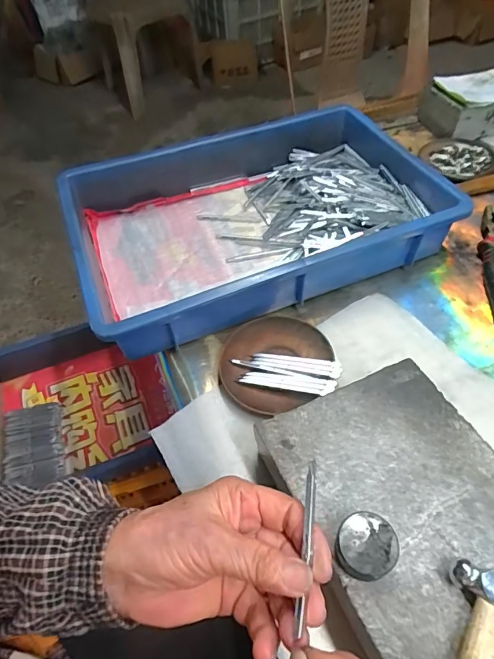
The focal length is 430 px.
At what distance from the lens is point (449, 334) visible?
0.47 metres

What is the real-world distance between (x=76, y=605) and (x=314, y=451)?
18.6 cm

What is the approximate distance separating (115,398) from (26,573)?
0.54m

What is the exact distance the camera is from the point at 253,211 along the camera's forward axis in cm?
59.6

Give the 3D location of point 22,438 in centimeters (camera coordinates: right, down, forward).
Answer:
(-37.4, 18.1, 71.3)

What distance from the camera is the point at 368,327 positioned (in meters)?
0.47

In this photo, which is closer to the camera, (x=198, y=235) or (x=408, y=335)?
(x=408, y=335)

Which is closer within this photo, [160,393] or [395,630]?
[395,630]

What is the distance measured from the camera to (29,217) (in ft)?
4.91

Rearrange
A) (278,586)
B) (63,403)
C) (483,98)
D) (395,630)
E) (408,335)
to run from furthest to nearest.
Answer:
1. (63,403)
2. (483,98)
3. (408,335)
4. (395,630)
5. (278,586)

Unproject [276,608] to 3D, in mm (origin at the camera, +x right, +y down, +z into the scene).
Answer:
(16, 154, 236)

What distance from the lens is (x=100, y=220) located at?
591 mm

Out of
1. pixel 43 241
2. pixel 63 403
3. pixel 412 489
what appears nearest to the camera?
pixel 412 489

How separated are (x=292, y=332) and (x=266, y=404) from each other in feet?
0.28

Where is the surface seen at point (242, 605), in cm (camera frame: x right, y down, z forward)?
(-0.3, 16.0, 24.8)

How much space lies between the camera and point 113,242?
56.2 cm

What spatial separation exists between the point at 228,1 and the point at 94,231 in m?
1.57

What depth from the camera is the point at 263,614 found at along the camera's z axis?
237mm

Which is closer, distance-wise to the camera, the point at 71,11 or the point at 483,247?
the point at 483,247

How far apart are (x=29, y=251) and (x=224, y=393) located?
1.27 meters

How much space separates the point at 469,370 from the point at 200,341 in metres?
0.28

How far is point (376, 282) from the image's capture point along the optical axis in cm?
51.8

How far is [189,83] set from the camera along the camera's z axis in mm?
1959
